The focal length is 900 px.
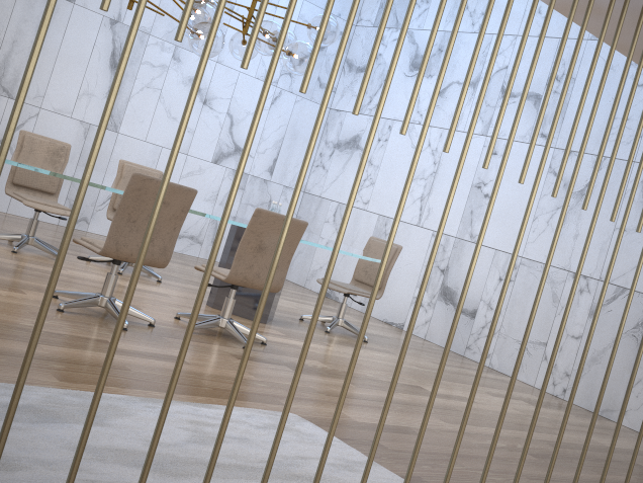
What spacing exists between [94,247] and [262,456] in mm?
2451

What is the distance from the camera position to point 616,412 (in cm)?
859

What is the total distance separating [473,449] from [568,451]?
122 cm

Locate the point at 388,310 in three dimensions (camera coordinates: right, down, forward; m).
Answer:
(0.83, 0.84, 11.09)

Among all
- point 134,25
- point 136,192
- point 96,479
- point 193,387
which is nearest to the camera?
point 134,25

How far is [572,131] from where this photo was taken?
380cm

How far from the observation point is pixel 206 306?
7.94 m

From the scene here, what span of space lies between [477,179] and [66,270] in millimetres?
5001

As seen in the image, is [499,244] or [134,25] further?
[499,244]

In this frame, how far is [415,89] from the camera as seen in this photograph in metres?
3.18

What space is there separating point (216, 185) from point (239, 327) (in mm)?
5327

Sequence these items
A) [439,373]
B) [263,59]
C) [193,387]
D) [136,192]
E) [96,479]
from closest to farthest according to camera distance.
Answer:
[96,479] < [439,373] < [193,387] < [136,192] < [263,59]

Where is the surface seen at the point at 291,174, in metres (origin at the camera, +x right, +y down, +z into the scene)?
(-0.42, -0.94, 12.60)

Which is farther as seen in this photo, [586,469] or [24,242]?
[24,242]

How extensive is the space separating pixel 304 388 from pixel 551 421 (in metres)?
2.67

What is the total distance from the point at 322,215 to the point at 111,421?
8.70 meters

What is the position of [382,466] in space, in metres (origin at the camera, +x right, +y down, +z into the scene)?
(0.30, 1.10, 4.50)

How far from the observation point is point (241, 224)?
265 inches

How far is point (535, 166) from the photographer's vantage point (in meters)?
9.86

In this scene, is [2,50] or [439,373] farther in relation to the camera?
[2,50]

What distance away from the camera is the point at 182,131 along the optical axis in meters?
2.64

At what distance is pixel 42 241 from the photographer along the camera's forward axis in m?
8.09

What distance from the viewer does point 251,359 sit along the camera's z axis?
616 centimetres
